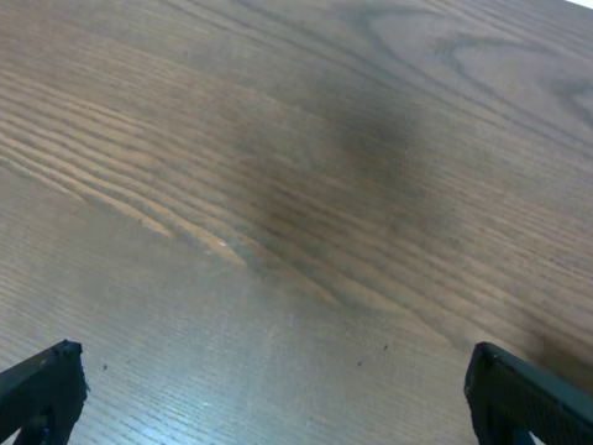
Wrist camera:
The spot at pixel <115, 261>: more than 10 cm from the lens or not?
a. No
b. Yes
b
